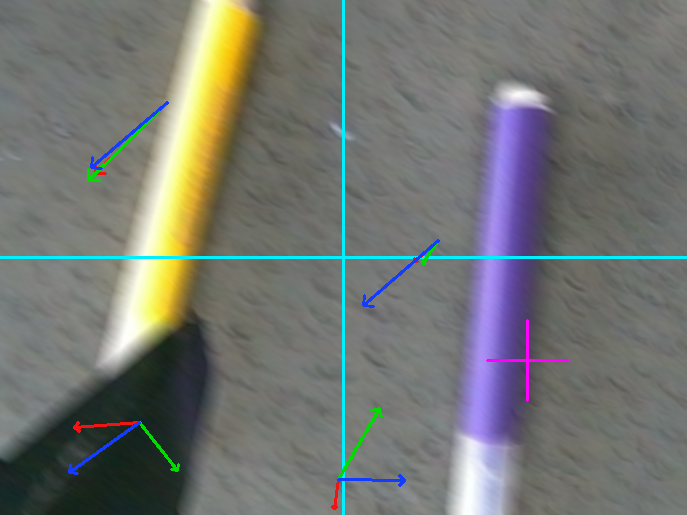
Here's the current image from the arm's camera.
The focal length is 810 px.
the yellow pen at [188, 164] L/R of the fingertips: left
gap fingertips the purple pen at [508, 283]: 4.8 inches
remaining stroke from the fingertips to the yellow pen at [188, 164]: 4.7 inches
